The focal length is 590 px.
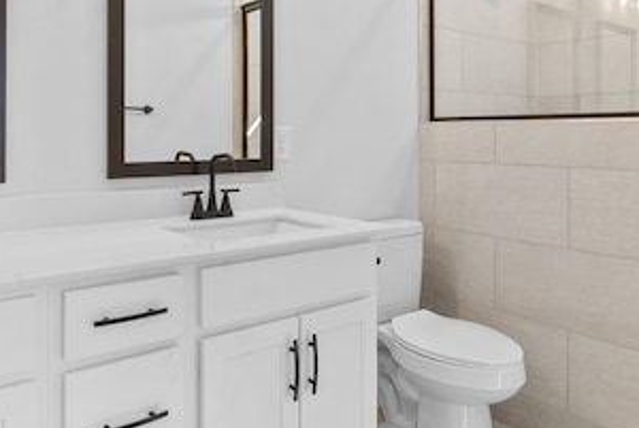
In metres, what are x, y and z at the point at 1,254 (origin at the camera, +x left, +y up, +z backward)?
(0.74, -0.09, -1.37)

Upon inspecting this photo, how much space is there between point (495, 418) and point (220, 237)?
1.40 m

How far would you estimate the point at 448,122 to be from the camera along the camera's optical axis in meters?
2.56

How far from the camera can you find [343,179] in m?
2.39

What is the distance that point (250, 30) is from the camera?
2.01m

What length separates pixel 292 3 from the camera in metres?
2.14

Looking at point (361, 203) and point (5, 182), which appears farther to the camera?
point (361, 203)

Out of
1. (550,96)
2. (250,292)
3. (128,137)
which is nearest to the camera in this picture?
(250,292)

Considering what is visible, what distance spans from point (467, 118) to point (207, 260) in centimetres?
159

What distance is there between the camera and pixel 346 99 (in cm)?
235

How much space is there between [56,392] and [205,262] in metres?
0.39

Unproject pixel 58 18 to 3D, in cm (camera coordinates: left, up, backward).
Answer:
(76, 57, -163)

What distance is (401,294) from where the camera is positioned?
2.41 metres

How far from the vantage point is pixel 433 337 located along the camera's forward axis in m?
2.11

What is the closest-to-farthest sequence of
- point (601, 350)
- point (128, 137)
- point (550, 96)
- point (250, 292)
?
1. point (250, 292)
2. point (128, 137)
3. point (601, 350)
4. point (550, 96)

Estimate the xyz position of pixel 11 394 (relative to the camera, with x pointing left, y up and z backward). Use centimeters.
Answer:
(59, -34, -118)

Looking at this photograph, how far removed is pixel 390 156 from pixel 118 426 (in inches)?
63.0

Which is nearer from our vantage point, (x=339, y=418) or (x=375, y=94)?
(x=339, y=418)

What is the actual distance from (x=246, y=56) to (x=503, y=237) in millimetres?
1234

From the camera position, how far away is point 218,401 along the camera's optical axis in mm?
1471

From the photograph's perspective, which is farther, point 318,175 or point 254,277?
point 318,175

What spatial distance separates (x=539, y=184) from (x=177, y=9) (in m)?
1.46

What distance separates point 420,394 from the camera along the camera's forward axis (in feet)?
6.98
